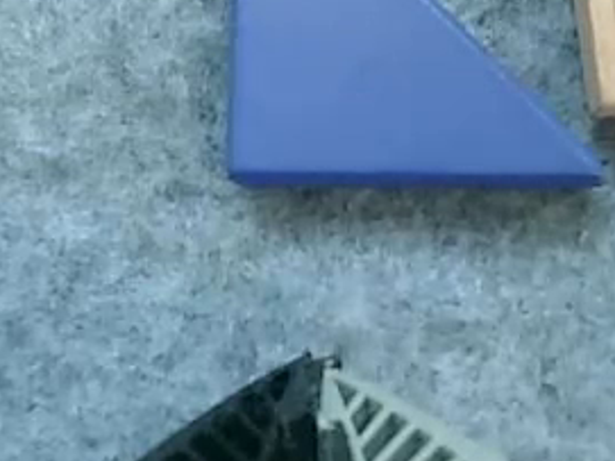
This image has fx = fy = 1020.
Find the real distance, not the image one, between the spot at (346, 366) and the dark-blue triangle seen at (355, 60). 0.039 metres.
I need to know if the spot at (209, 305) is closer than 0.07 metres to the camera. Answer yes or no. No.
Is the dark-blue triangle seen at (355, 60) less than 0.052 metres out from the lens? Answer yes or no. No.
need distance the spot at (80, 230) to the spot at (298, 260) 0.029 metres.
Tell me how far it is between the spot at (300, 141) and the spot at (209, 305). 0.025 metres.
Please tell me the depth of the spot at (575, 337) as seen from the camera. 0.130 metres.
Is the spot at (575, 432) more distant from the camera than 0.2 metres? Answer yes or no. No.
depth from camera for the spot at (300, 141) 0.128 metres.
